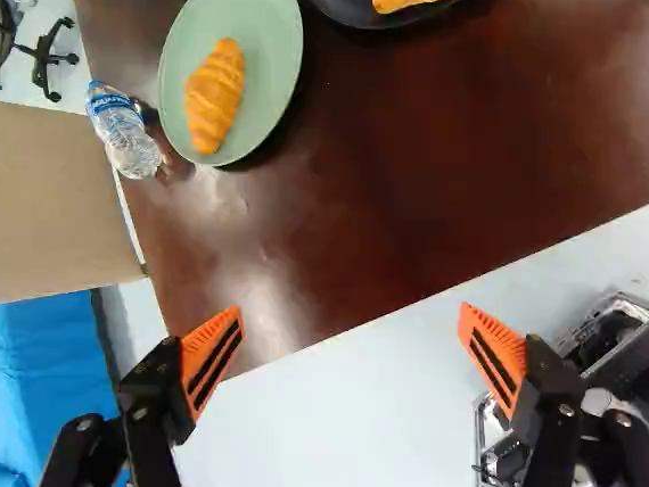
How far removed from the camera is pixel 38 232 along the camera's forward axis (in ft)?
2.147

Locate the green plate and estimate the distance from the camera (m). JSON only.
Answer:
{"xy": [273, 65], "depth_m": 0.344}

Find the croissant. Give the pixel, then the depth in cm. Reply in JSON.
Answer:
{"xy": [214, 96], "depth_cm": 34.9}

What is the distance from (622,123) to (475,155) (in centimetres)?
10.6

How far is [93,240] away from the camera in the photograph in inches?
28.14

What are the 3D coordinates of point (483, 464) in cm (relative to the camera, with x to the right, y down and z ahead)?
(37.0, 51.8, 59.2)

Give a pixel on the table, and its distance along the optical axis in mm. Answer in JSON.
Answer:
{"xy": [430, 190], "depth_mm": 259}

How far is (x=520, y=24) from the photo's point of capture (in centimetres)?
22.1

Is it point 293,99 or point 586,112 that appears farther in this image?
point 293,99

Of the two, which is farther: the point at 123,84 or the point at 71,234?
the point at 71,234

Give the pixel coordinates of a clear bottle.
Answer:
(125, 131)

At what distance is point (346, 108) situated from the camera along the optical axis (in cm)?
30.5

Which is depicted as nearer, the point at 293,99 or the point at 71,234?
the point at 293,99

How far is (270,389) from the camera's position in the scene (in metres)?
1.263

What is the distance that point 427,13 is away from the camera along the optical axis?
0.246 metres

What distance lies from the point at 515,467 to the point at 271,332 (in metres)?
0.635

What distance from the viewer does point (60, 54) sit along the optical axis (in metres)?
2.241

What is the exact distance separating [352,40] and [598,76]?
23.3cm

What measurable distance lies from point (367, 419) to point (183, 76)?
1.182m

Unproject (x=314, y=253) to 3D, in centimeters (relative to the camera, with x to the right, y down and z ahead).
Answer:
(-1.1, 1.2, 32.4)

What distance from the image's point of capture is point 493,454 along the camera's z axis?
59.3cm
